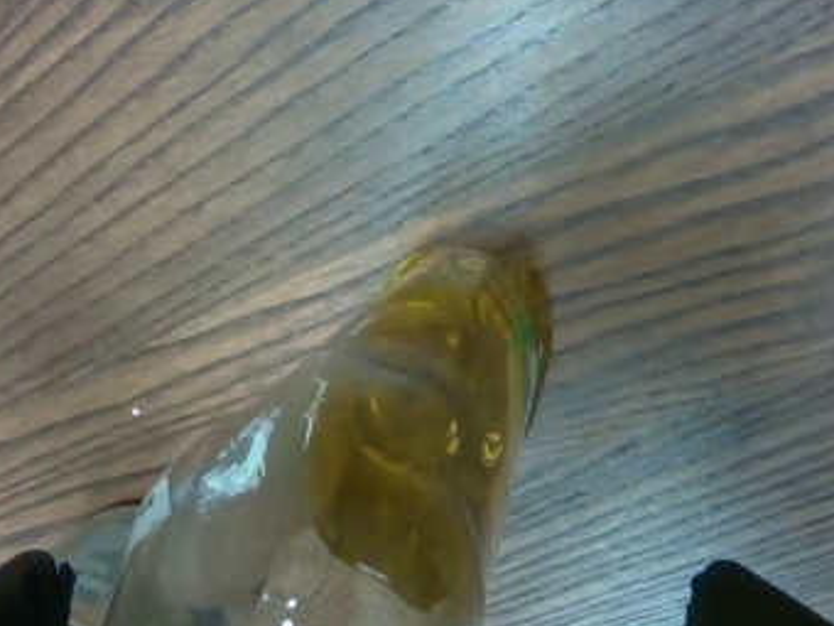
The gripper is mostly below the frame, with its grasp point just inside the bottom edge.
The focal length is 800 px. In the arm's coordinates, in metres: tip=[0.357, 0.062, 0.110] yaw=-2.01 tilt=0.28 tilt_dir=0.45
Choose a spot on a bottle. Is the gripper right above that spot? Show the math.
Bottle: at (317, 526)
Where the gripper would land: (398, 597)
Gap right in the image ≈ -0.006 m
Gap up in the image ≈ 0.014 m
Image right, in the arm's axes = (cos(yaw), sin(yaw)) = (cos(-2.01), sin(-2.01)) = (-0.425, -0.905)
Image up, in the arm's axes = (-sin(yaw), cos(yaw)) = (0.905, -0.425)
Move = gap right * image right + gap up * image up = -0.006 * (-0.425, -0.905) + 0.014 * (0.905, -0.425) = (0.015, -0.001) m
Goal = tip + move = (0.357, 0.062) + (0.015, -0.001) = (0.372, 0.061) m
Length of the move = sqrt(0.015^2 + (-0.001)^2) = 0.015 m
Lined up (within 0.02 m)? 0.015 < 0.02, so yes
